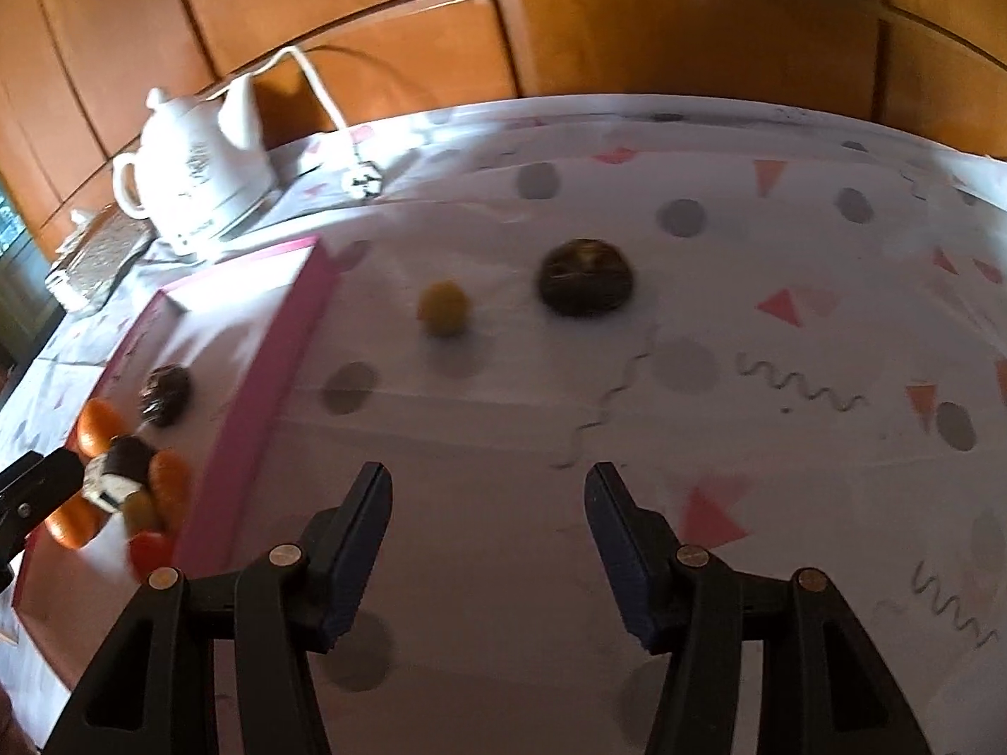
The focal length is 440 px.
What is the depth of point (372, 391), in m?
0.20
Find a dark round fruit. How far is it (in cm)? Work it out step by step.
Position in the image: (587, 279)
Opposite edges: (536, 278), (634, 278)
Apparent size = 634 − 536 = 98 px
Physical size ≈ 4.8 cm
Distance from the camera = focal length × physical size / apparent size = 440 × 4.8 / 98 = 21.6 cm
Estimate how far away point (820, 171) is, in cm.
21.7
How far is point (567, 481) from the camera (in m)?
0.15
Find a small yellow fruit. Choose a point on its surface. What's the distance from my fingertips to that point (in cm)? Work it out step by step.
Where the fingertips would meet: at (491, 473), depth ≈ 12.9 cm
Small yellow fruit: at (444, 307), depth ≈ 20.6 cm
Ahead = object depth − fingertip depth = 20.6 − 12.9 = 7.7 cm
Right of the fingertips ≈ -2.1 cm
Down from the fingertips ≈ -5.9 cm
Straight-line distance = √(ahead² + right² + down²) = √(7.7² + (-2.1)² + (-5.9)²) = 9.9 cm
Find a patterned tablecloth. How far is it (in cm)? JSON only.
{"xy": [780, 356], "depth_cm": 16.8}
